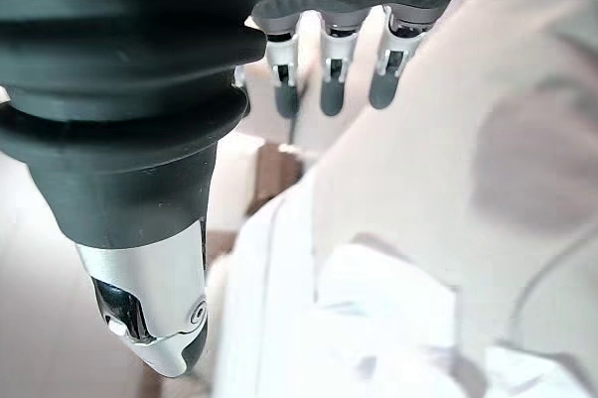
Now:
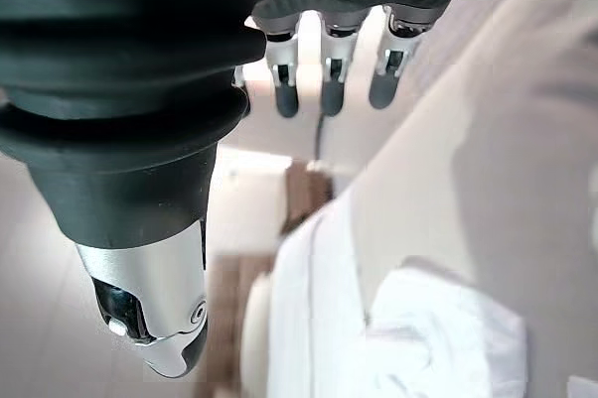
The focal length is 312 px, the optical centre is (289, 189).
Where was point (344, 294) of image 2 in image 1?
[297, 271]
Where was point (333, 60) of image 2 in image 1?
on the gripper
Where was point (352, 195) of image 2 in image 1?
[314, 174]
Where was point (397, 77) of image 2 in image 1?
on the gripper
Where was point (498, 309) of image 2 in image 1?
[432, 283]
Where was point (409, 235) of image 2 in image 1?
[361, 213]
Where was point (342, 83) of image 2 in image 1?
on the gripper
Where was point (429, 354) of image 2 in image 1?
[367, 326]
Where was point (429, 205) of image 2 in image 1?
[382, 184]
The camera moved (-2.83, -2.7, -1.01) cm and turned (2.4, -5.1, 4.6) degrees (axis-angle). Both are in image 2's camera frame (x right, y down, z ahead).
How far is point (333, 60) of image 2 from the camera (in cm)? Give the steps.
Match in image 1: it moves with the camera, so can't triangulate
Depth ≈ 15.8 cm
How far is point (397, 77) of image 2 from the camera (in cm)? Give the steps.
Match in image 1: it moves with the camera, so can't triangulate
Depth ≈ 16.5 cm
